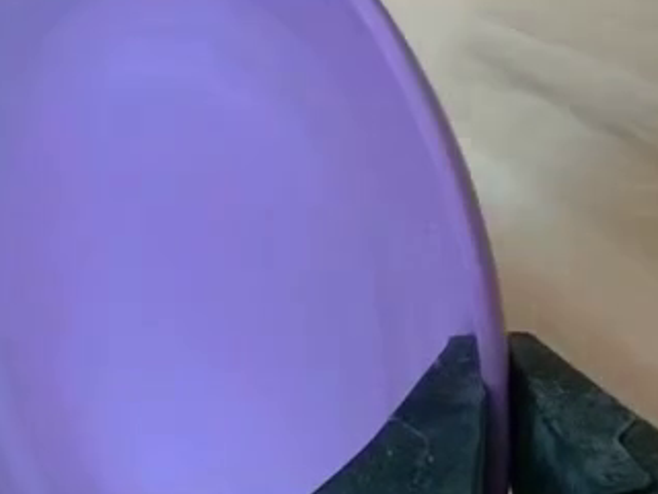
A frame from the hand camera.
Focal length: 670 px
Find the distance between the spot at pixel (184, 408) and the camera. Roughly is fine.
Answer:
0.16 m
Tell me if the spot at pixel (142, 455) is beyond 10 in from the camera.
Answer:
No
